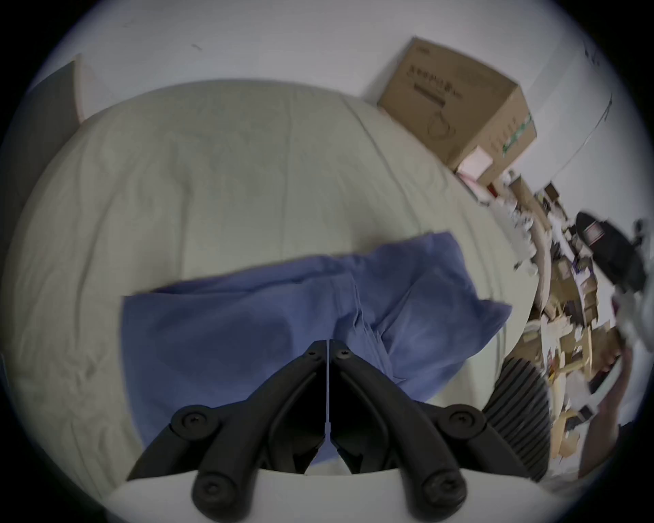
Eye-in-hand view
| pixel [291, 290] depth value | 0.174 m |
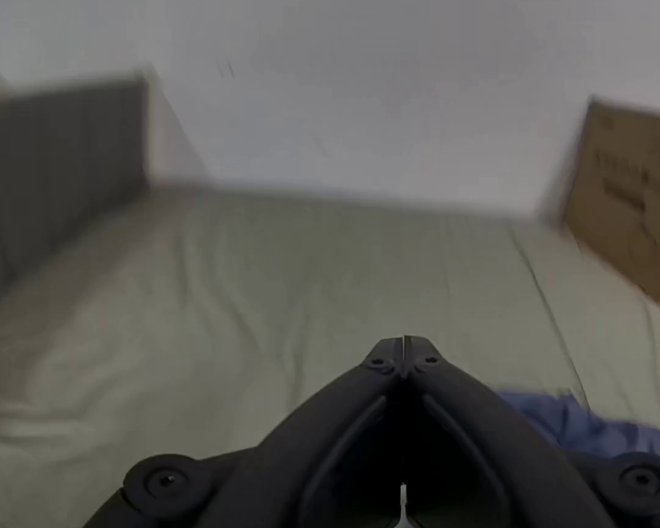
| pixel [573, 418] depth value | 0.381 m |
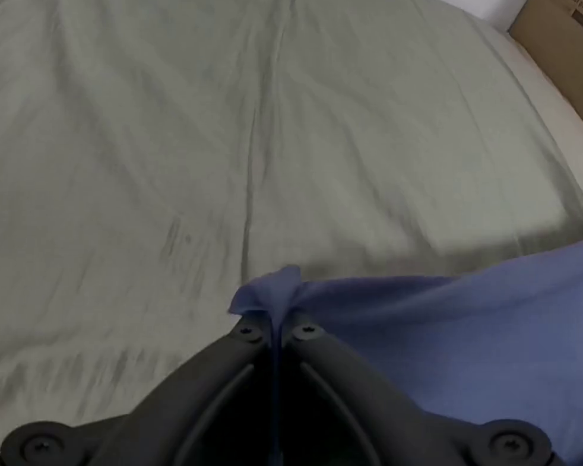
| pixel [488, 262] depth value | 0.269 m |
